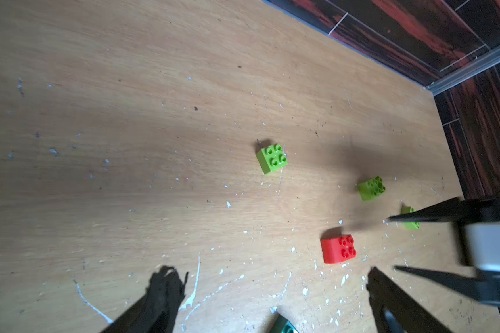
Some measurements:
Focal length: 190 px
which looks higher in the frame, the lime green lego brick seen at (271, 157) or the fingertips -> the lime green lego brick seen at (271, 157)
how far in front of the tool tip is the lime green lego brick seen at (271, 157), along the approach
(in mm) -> 181
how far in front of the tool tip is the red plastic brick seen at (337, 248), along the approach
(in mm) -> 139
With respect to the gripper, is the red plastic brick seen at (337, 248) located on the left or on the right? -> right
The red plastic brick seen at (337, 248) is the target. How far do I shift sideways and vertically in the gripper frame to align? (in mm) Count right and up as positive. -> (97, -131)
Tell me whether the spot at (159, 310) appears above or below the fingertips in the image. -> below
